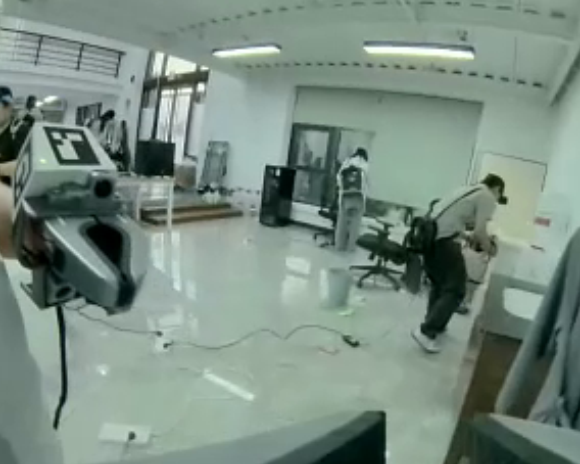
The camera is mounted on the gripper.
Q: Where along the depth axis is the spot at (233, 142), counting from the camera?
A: 582.0 centimeters
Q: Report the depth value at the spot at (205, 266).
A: 335.9 centimeters
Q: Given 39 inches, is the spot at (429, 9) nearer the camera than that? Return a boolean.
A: False
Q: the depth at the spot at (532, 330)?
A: 49.5 centimeters
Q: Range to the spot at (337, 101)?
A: 483.6 centimeters
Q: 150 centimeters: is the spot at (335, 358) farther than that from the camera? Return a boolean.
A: True
